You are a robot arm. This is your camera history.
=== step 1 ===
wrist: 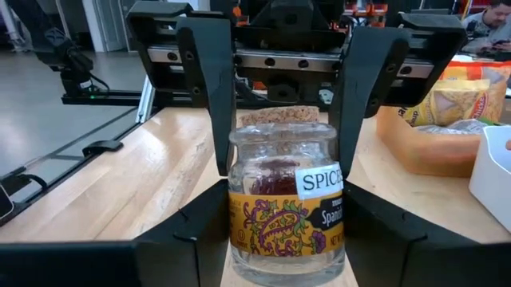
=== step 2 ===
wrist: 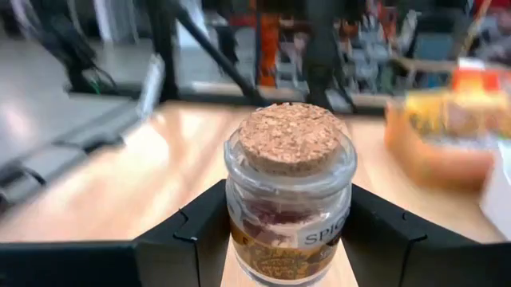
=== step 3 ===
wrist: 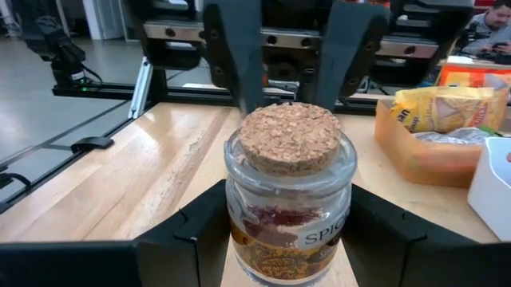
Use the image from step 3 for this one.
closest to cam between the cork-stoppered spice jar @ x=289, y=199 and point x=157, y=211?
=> The cork-stoppered spice jar @ x=289, y=199.
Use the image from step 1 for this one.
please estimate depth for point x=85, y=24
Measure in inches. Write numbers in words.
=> One hundred seventy-seven inches.
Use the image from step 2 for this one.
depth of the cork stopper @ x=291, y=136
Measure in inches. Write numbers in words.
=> Three inches.
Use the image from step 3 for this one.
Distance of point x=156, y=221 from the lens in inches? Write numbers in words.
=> Eleven inches.
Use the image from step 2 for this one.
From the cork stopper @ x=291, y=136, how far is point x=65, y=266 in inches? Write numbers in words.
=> Two inches.
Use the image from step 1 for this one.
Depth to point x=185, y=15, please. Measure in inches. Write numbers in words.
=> Six inches.
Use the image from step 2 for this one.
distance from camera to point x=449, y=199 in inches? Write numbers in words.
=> Fourteen inches.
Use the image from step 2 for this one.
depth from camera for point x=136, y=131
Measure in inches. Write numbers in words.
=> Twenty inches.
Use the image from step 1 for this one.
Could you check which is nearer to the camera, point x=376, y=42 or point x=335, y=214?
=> Point x=335, y=214.
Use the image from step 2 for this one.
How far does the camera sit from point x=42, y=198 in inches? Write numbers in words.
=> Twelve inches.
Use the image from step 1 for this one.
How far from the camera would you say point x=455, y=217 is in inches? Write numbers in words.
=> Eleven inches.
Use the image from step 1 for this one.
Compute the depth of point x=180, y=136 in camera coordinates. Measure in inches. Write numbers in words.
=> Nineteen inches.
